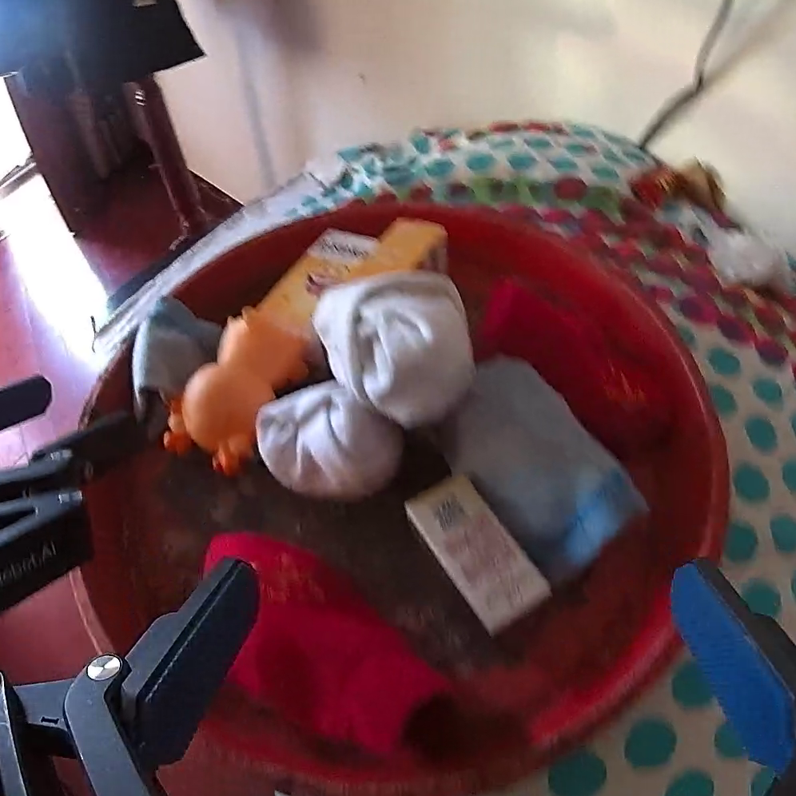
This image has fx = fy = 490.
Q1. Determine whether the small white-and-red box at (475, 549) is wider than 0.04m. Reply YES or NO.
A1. NO

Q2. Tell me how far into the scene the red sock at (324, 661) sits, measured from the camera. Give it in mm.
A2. 138mm

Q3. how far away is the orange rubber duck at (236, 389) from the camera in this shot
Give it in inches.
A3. 8.5in

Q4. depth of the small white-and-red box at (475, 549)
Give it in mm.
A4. 188mm

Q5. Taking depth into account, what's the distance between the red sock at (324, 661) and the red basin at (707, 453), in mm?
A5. 179mm

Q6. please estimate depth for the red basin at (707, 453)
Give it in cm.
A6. 20.4cm

